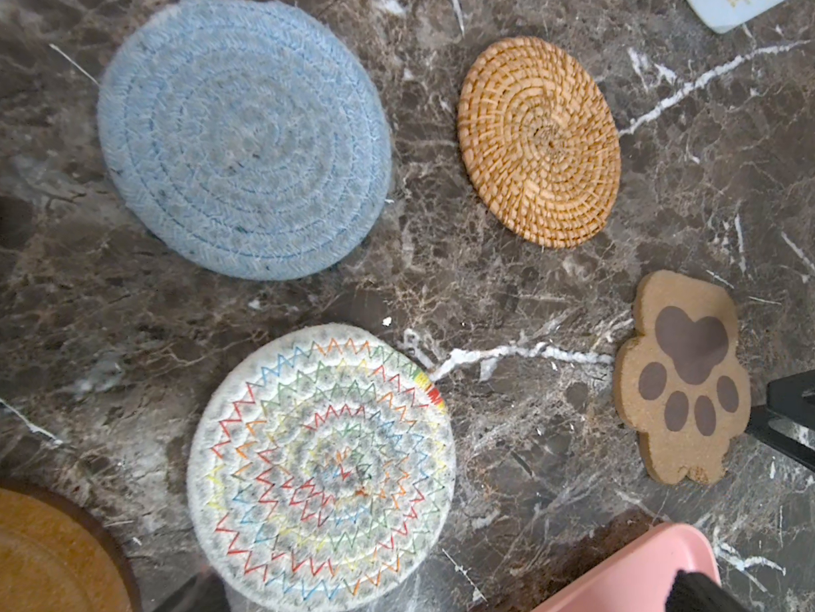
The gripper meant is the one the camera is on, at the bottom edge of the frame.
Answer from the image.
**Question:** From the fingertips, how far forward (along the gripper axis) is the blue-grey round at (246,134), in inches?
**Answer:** 5.0 inches

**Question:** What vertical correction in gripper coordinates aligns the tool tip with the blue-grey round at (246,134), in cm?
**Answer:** 7.8 centimetres up

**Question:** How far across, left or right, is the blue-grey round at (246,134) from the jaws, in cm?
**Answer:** 7.9 centimetres left

